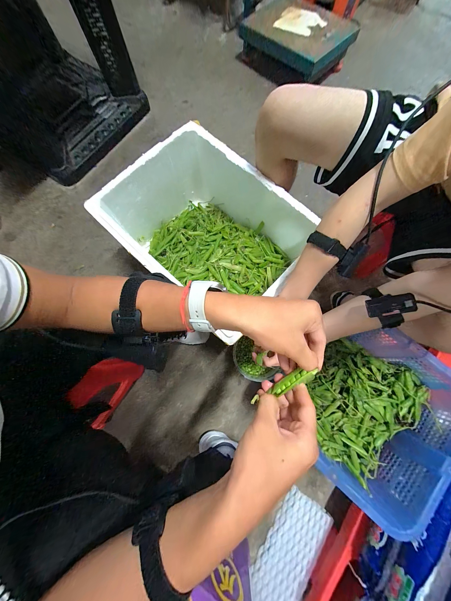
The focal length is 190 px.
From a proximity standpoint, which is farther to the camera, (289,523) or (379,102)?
(289,523)

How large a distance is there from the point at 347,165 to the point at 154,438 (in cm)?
105.1

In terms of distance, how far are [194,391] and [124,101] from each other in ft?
4.553

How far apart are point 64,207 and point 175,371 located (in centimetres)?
93.9

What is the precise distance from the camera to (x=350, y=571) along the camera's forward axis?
20.48 inches

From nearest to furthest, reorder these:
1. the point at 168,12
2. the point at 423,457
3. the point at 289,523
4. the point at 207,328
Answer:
the point at 207,328 < the point at 423,457 < the point at 289,523 < the point at 168,12

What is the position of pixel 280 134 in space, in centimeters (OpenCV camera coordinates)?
(13.4, -40.1, 46.9)

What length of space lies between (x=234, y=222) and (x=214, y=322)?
680 mm

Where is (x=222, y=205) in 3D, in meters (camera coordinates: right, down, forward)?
(-0.012, -0.410, 0.840)

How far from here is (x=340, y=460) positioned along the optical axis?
543 mm

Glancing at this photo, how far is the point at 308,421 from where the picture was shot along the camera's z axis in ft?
0.695

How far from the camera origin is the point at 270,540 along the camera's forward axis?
645 millimetres

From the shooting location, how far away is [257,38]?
0.889 metres

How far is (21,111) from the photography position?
0.804m

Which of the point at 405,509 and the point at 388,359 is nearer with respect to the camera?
the point at 405,509

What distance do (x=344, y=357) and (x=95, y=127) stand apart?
1.418m

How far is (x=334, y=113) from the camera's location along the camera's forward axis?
0.426 metres

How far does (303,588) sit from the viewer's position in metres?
0.570

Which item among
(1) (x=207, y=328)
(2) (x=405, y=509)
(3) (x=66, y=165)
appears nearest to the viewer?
(1) (x=207, y=328)

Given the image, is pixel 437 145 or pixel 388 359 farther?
pixel 388 359

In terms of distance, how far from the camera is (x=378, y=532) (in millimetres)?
501

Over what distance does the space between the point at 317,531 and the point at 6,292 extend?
98.6 centimetres

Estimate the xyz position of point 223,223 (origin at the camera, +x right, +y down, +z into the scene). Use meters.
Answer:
(-0.008, -0.321, 0.813)
